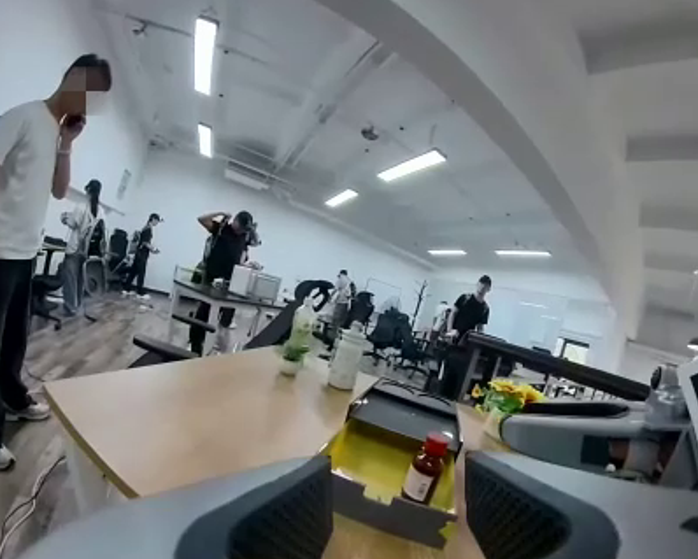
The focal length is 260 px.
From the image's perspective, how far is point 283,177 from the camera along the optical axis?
5790mm

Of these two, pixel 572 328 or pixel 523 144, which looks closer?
pixel 523 144

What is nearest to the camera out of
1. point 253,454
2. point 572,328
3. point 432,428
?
point 253,454

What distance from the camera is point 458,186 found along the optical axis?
4501 mm

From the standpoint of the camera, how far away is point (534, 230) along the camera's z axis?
4.741 meters

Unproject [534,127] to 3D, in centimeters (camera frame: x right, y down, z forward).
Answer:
(102.4, -95.4, 125.8)

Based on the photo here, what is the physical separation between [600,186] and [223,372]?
321.6 cm

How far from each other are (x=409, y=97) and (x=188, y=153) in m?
4.459

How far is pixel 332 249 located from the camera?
6343mm

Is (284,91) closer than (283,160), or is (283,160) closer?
(284,91)

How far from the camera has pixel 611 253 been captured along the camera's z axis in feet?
7.061

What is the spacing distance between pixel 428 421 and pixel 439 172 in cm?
470.9

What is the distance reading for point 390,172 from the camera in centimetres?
358.2

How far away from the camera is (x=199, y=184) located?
204.34 inches

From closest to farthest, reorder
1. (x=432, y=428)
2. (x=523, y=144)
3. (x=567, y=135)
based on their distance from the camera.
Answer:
(x=432, y=428), (x=523, y=144), (x=567, y=135)

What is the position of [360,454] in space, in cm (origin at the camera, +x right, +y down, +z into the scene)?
(1.0, 28.6, 37.6)

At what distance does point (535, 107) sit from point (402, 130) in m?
2.726

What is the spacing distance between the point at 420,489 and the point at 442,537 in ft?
0.232

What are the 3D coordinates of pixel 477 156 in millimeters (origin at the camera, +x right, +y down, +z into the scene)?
(1839, -1915, 3591)

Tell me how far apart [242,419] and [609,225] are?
3525 mm

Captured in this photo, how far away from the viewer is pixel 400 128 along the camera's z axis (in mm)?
3690

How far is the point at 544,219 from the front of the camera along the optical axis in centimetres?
425.4

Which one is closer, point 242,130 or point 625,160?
point 625,160
